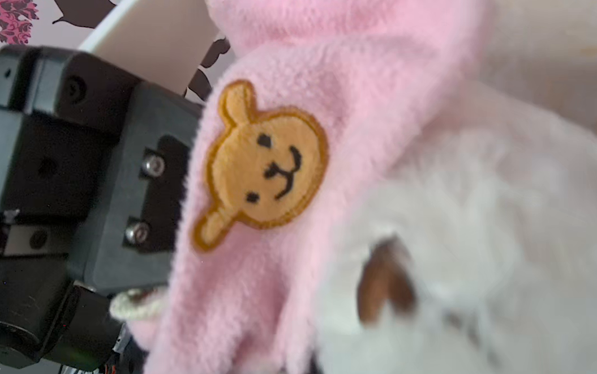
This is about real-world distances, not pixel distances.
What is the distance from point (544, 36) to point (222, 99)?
0.275 m

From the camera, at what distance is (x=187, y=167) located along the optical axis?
5.18 inches

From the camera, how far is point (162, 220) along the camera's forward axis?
0.129m

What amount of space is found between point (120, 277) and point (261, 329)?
60 millimetres

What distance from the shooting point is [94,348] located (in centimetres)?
34.6

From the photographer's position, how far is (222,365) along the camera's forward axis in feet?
0.288

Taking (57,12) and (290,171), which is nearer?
(290,171)

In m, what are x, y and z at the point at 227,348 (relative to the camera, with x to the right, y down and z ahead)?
(-0.016, 0.034, 0.088)

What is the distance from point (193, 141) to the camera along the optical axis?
0.404 feet

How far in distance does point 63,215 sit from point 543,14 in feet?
1.063

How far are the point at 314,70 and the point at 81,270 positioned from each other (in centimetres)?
10.1

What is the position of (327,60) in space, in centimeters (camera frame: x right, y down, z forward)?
(0.6, -2.7, 8.5)

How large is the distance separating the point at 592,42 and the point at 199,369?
288 mm

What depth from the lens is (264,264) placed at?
89 millimetres

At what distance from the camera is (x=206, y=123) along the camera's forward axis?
0.288ft

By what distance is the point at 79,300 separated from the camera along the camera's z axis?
0.342 meters

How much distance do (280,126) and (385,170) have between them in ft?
0.082

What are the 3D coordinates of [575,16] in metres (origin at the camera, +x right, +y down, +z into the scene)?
(0.191, -0.111, 0.258)

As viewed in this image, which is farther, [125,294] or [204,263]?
[125,294]

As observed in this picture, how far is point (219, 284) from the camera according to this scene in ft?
0.290

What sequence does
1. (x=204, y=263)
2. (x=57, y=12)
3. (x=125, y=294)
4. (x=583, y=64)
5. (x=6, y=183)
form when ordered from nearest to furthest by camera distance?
1. (x=204, y=263)
2. (x=6, y=183)
3. (x=125, y=294)
4. (x=583, y=64)
5. (x=57, y=12)

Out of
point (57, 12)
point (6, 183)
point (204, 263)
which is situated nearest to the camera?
point (204, 263)

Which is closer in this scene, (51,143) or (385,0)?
(385,0)
